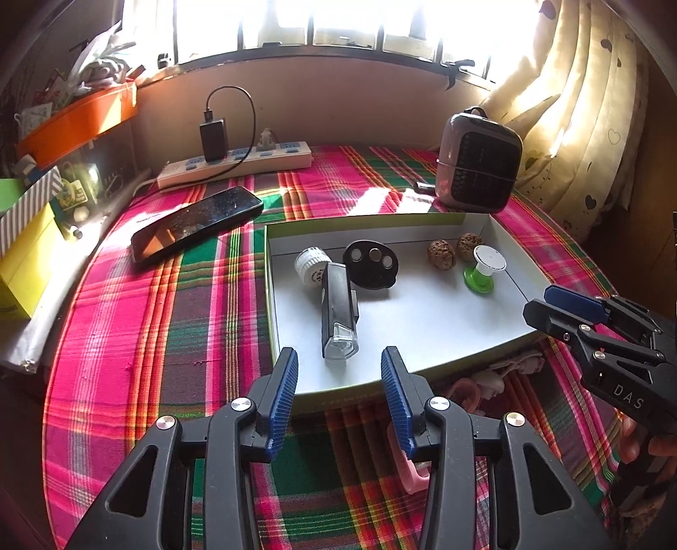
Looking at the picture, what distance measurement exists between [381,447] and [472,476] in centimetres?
9.7

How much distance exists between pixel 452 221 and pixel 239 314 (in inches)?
8.64

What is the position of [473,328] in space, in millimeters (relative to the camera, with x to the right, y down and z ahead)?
(109, 34, 189)

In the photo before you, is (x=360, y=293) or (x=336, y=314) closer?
(x=336, y=314)

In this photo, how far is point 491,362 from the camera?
0.499 feet

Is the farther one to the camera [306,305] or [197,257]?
[197,257]

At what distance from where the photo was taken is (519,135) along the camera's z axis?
0.399 meters

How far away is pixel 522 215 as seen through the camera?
349mm

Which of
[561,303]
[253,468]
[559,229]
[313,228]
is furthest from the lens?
[559,229]

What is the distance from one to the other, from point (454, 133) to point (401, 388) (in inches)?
11.80

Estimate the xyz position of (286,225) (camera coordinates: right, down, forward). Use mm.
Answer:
(-44, -52, 212)

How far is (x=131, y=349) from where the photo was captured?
155mm

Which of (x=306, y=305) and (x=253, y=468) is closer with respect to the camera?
(x=253, y=468)

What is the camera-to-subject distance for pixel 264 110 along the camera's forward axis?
420 mm

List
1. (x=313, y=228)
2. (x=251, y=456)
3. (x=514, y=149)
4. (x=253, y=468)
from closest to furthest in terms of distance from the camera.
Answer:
(x=251, y=456) < (x=253, y=468) < (x=313, y=228) < (x=514, y=149)

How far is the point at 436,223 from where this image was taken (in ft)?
0.796

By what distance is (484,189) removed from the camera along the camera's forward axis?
0.944 feet

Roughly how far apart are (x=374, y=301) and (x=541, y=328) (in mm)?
127

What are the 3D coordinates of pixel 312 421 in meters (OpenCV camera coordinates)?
(-0.016, 0.079, 0.139)

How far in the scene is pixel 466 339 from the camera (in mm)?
182

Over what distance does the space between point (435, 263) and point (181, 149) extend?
543 millimetres

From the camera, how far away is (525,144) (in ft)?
1.564

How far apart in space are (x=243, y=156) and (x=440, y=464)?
42.7 cm
